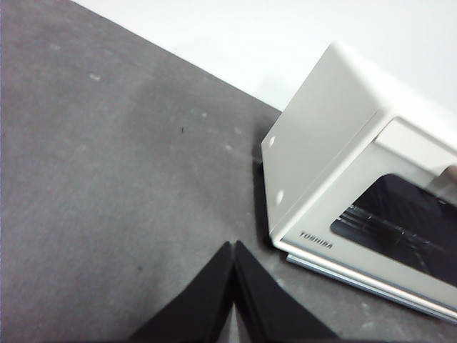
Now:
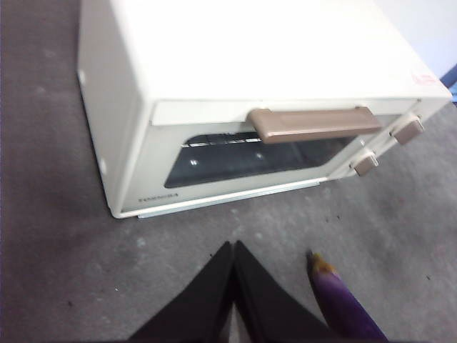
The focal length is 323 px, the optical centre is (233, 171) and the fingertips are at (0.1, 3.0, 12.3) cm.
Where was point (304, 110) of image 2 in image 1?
out of view
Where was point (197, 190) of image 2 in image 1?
[348, 251]
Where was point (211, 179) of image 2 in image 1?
[369, 243]
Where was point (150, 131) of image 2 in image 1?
[368, 148]
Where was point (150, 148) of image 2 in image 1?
[355, 168]
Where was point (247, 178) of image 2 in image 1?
[397, 265]
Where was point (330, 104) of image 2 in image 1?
out of view
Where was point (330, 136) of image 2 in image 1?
out of view
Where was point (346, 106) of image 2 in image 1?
out of view
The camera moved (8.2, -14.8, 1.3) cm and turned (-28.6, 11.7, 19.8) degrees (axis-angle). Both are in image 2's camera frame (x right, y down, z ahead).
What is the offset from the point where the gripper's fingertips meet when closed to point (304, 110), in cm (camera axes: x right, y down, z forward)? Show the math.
Match in image 1: out of view, so can't triangulate
Depth ≈ 26.8 cm
Right of the camera = (x − centre x) × depth ÷ focal length = (304 − 233) × 26.8 ÷ 323 = 5.9 cm
Down from the camera = (y − centre y) × depth ÷ focal length = (110 − 171) × 26.8 ÷ 323 = -5.1 cm
From the fingertips = (right, down, depth) − fingertips = (5.9, -5.1, 26.8) − (0.1, 3.0, 12.3) = (5.8, -8.1, 14.5) cm
Would closing now pinch that exact spot? no
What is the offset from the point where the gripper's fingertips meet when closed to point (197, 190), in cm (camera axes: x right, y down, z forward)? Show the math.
Match in image 1: (348, 251)
Lens distortion: small
Corrected for the turn = (348, 251) rotated by (28.6, -11.7, -19.8) degrees = (272, 57)
Parallax in y = 57 − 190 = -133 px
Pixels from centre = 57 − 171 = -114 px
Depth = (focal length × move down − pixels from centre × move ahead) ÷ parallax = (323 × (-14.8) − (-114) × 1.3) ÷ (-133) = (-4780.4 − (-148.2)) ÷ (-133) = -4632.2 ÷ (-133) = 34.8 cm
Right of the camera = (x − centre x) × depth ÷ focal length = (197 − 233) × 34.8 ÷ 323 = -3.9 cm
Down from the camera = (y − centre y) × depth ÷ focal length = (190 − 171) × 34.8 ÷ 323 = 2.0 cm
From the fingertips = (right, down, depth) − fingertips = (-3.9, 2.0, 34.8) − (0.1, 3.0, 12.3) = (-4.0, -1.0, 22.5) cm
Would closing now pinch that exact spot? no
